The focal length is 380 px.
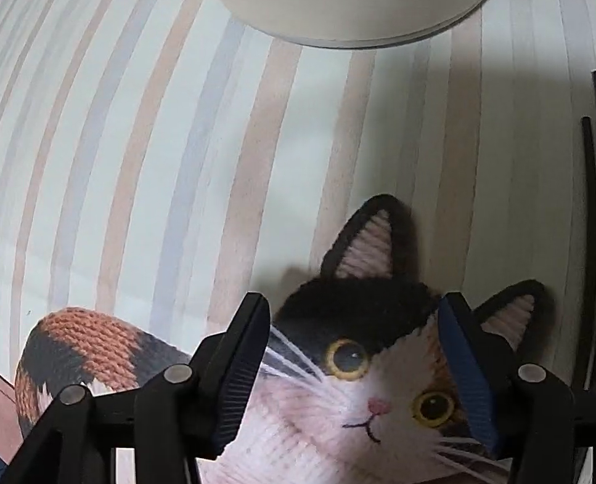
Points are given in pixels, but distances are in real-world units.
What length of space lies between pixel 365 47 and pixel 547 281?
0.125 metres

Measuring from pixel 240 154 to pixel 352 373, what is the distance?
10.0 centimetres

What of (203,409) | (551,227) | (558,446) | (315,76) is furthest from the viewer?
(315,76)

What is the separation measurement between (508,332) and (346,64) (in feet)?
0.427

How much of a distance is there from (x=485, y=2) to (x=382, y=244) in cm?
12.8

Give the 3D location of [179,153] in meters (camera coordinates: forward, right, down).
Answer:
(0.164, -0.055, -0.039)

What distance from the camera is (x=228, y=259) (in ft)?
0.506

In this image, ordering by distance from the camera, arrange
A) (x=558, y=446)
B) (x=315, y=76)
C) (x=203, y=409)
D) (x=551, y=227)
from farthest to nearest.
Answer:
(x=315, y=76) → (x=551, y=227) → (x=203, y=409) → (x=558, y=446)

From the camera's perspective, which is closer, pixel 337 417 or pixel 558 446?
pixel 558 446

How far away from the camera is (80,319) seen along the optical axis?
171 mm

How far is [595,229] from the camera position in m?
0.121

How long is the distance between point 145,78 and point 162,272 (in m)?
0.100

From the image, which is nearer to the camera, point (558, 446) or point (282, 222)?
point (558, 446)

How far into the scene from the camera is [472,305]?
13.2 cm

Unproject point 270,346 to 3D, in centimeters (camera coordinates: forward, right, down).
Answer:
(14.6, -1.1, 4.1)

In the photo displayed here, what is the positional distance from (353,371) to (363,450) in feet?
0.115

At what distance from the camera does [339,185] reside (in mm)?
146

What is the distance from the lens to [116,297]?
0.167m

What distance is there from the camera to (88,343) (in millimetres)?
169

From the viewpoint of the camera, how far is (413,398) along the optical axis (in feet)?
0.437

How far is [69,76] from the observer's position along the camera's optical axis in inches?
7.48

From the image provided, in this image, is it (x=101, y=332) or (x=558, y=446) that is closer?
(x=558, y=446)

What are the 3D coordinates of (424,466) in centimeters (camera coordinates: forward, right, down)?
(12.9, 4.8, 9.4)
